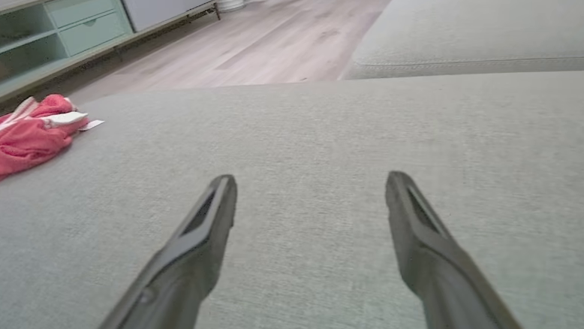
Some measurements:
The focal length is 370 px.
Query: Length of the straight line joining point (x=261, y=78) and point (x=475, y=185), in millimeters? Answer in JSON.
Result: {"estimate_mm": 1516}
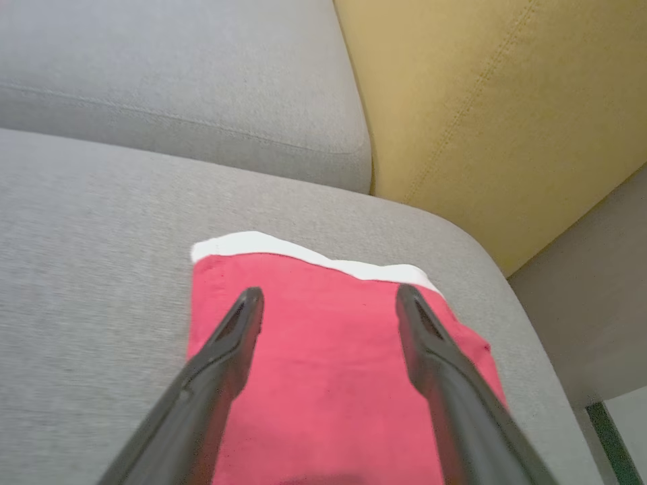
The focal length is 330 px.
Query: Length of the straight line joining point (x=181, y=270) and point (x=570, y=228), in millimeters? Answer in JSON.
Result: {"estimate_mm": 579}
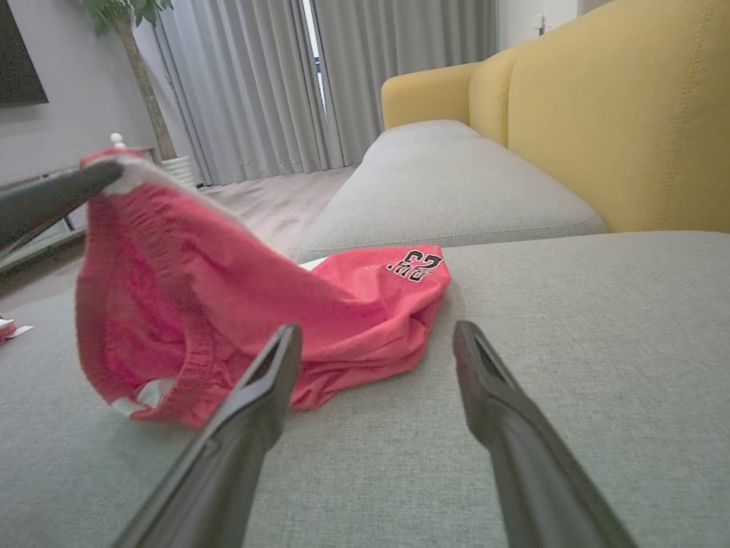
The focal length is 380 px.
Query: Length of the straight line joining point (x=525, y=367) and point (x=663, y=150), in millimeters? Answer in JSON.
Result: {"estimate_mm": 491}
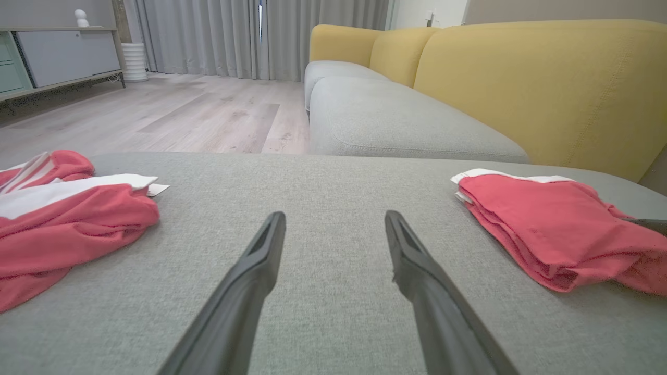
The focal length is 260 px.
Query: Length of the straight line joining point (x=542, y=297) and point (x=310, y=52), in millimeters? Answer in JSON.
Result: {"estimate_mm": 2923}
